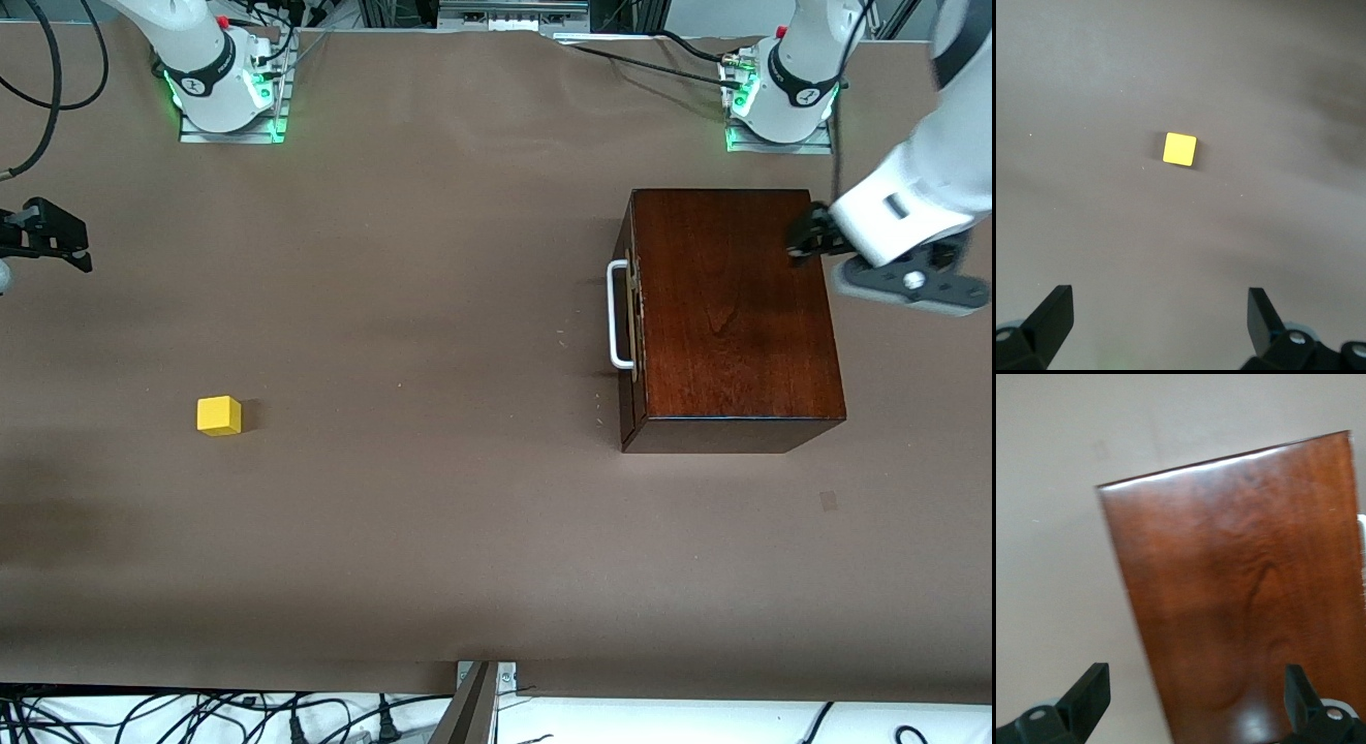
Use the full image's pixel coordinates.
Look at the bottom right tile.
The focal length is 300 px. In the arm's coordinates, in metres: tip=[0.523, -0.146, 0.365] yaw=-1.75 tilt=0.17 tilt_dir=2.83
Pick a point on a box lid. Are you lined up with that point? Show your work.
Box lid: pixel (1253, 597)
Where the gripper would land: (1209, 583)
Error right in the image: about 0.047 m
Error up in the image: about -0.018 m
Image right, in the arm's axes = (cos(yaw), sin(yaw)) = (cos(-1.75), sin(-1.75)) = (-0.178, -0.984)
Image up, in the arm's axes = (-sin(yaw), cos(yaw)) = (0.984, -0.178)
Move = error right * image right + error up * image up = 0.047 * (-0.178, -0.984) + (-0.018) * (0.984, -0.178) = (-0.026, -0.043) m
Target = tip + move = (0.523, -0.146) + (-0.026, -0.043) = (0.497, -0.189) m
Distance to move = sqrt((-0.026)^2 + (-0.043)^2) = 0.050 m
Lined up (within 0.02 m)? 0.050 >= 0.02, so no
